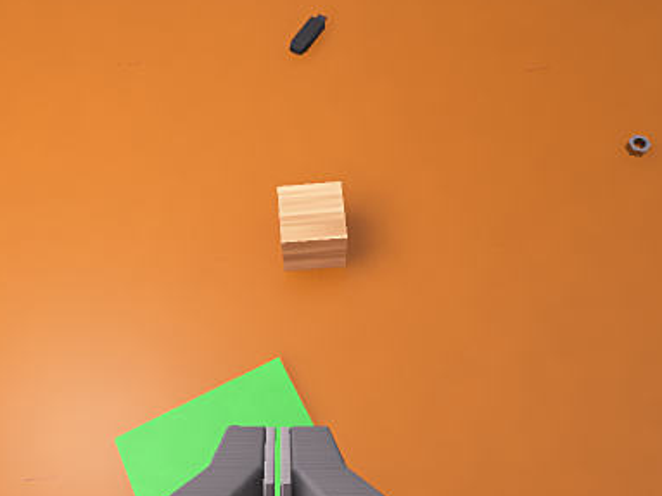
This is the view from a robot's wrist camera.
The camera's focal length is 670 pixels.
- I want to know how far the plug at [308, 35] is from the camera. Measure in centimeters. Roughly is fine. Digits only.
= 52
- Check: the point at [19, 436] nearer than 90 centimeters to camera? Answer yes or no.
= yes
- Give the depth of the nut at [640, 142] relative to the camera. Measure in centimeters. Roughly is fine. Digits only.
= 48
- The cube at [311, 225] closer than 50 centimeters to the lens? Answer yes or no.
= yes
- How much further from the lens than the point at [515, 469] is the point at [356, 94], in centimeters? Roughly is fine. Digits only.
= 12
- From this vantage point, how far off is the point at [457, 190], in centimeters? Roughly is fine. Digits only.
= 47
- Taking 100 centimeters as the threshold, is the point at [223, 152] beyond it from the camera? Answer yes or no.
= no
